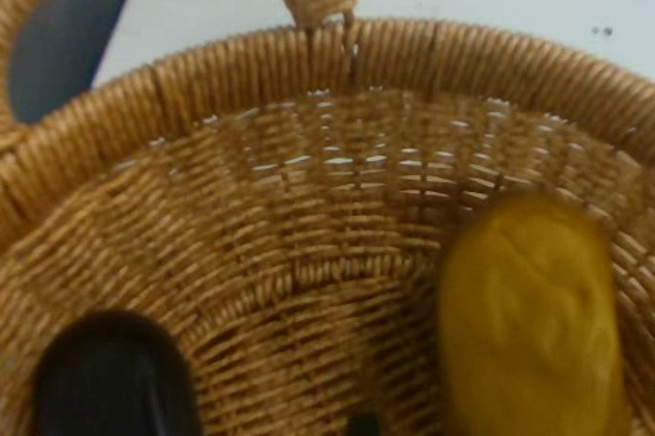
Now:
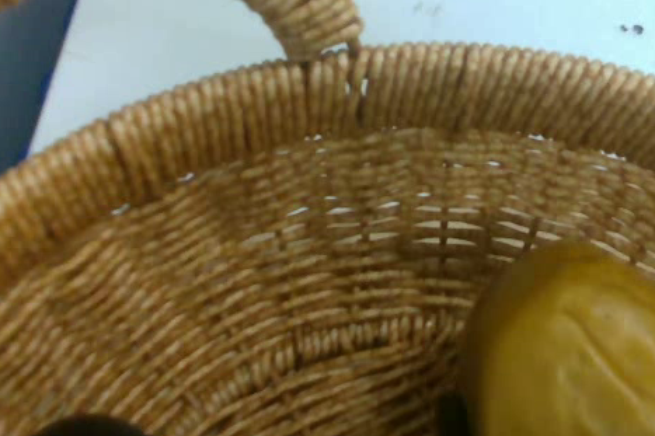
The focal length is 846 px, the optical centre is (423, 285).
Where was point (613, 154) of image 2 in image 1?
[556, 117]
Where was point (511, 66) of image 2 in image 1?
[471, 38]
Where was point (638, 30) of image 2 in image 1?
[608, 32]
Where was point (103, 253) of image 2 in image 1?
[140, 177]
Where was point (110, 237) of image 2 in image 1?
[147, 164]
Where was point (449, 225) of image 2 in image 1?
[428, 178]
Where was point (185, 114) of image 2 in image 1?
[213, 64]
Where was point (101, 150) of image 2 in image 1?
[146, 88]
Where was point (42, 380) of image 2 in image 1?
[83, 282]
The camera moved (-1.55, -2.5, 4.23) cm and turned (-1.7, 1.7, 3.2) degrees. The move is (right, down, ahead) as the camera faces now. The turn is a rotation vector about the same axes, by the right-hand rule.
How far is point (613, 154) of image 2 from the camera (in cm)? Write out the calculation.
Same point in image 1: (556, 117)
Lens distortion: small
With the camera's turn undone = (556, 117) rotated by (1.7, -1.7, -3.2) degrees = (521, 85)
Parallax in x = 521 - 613 = -92 px
Pixels from centre = 521 - 423 = 98 px
Depth = (focal length * move right - pixels from centre * move ahead) / parallax = (846 * (-1.55) - 98 * 4.23) / (-92) = (-1311.3 - 414.54) / (-92) = -1725.84 / (-92) = 18.8 cm
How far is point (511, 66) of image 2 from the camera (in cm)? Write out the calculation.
Same point in image 1: (471, 38)
Lens distortion: small
With the camera's turn undone = (471, 38) rotated by (1.7, -1.7, -3.2) degrees = (432, 9)
Parallax in x = 432 - 511 = -79 px
Pixels from centre = 432 - 423 = 9 px
Depth = (focal length * move right - pixels from centre * move ahead) / parallax = (846 * (-1.55) - 9 * 4.23) / (-79) = (-1311.3 - 38.07) / (-79) = -1349.37 / (-79) = 17.1 cm
